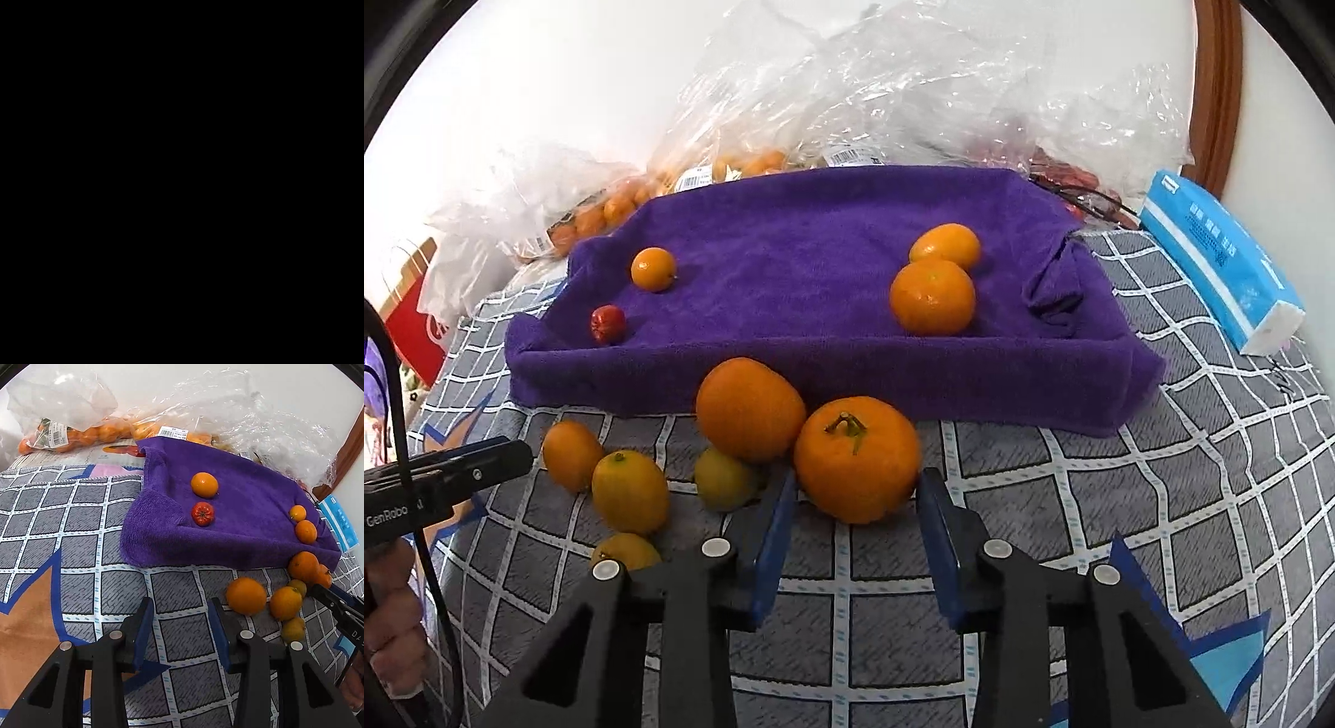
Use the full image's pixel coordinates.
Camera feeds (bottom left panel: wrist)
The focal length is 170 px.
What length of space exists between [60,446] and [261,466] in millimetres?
369

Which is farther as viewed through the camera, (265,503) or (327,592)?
(265,503)

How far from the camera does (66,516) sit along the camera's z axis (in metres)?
0.144

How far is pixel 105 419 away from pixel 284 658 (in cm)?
40.9

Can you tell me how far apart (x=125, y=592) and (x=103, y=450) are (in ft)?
0.810

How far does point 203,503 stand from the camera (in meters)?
0.171

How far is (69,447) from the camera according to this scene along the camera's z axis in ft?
0.697

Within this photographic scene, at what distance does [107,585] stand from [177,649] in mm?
68

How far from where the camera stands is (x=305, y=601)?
6.65 inches

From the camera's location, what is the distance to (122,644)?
0.221 ft

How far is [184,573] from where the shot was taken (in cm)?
14.5

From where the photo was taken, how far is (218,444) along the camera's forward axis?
12.30 inches

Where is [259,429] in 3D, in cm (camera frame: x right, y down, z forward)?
(16.4, -25.3, 27.7)

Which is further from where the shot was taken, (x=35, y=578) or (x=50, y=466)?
(x=50, y=466)

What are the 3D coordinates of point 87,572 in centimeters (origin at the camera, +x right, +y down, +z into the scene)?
(-7.3, 1.9, 11.7)

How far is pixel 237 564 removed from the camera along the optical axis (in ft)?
0.529

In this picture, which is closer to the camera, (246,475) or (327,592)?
(327,592)
